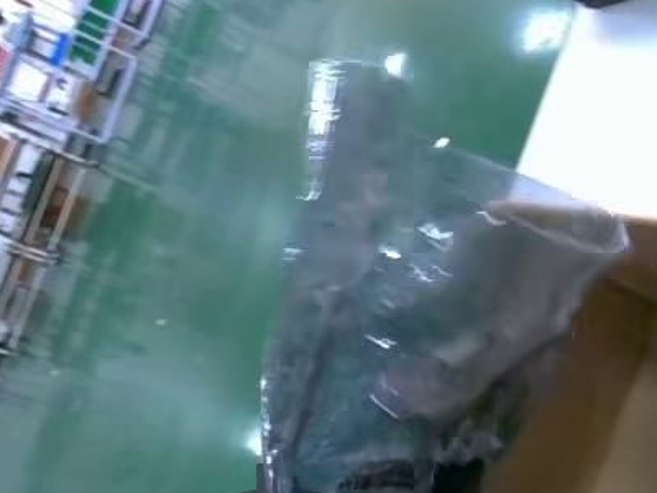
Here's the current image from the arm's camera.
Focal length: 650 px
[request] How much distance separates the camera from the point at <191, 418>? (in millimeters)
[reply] 2694 mm
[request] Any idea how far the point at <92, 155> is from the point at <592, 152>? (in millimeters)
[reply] 6559 mm
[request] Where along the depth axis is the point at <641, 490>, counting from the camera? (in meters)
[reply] 0.381 m
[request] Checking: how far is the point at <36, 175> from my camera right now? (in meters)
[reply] 6.042 m
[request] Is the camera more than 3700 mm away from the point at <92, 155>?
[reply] yes
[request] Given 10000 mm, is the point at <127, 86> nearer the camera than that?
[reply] yes
